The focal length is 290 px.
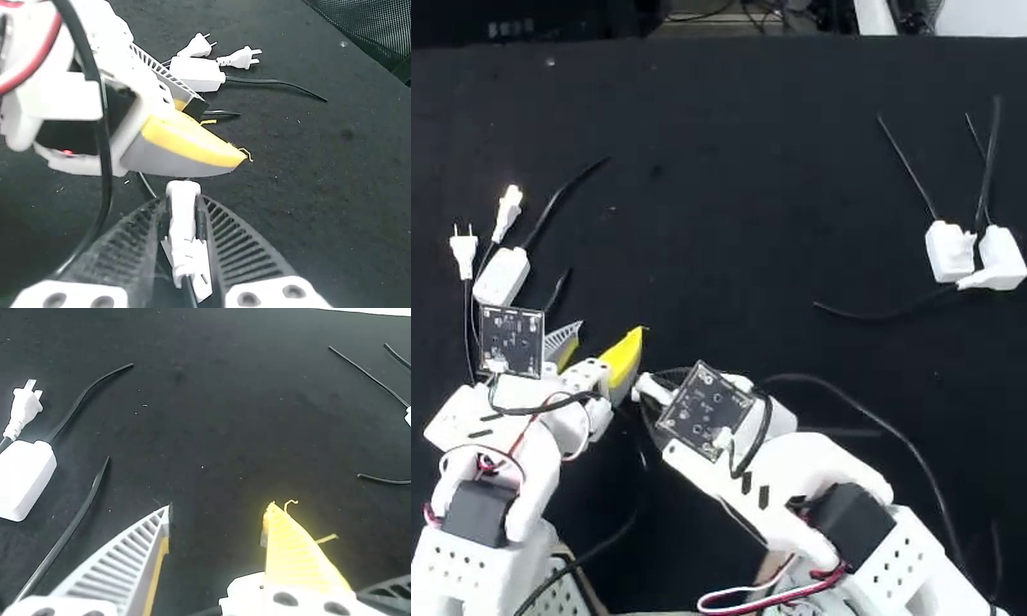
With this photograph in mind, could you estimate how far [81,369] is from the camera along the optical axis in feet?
0.91

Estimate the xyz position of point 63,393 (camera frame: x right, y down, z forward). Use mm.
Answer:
(-117, -57, 255)

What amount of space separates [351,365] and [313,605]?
36.2 cm

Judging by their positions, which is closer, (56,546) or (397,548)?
(56,546)

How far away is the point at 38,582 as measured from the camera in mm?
167

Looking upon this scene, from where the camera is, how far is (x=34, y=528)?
0.18 meters

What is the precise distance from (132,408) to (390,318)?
0.45 m

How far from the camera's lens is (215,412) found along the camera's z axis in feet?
0.90

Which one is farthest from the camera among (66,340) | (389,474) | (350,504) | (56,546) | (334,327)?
(334,327)

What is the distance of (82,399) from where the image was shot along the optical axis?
254mm

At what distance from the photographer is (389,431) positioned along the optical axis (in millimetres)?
303

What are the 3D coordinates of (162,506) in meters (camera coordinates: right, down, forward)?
(-0.026, 0.034, 0.210)

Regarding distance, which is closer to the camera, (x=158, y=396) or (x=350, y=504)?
(x=350, y=504)

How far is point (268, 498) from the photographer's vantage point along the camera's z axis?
230 mm

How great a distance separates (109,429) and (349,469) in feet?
0.69

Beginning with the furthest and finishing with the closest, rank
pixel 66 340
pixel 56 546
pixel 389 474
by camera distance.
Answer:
pixel 66 340 > pixel 389 474 > pixel 56 546

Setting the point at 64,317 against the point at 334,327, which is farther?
the point at 334,327

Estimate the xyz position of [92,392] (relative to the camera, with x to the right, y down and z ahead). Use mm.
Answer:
(-95, -60, 263)

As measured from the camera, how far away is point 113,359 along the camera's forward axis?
0.962 ft

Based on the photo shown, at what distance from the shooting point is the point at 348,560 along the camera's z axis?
0.691 ft

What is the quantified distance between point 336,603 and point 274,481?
16.9 centimetres

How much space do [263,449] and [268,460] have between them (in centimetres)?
1.3

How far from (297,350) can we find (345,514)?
0.721 ft
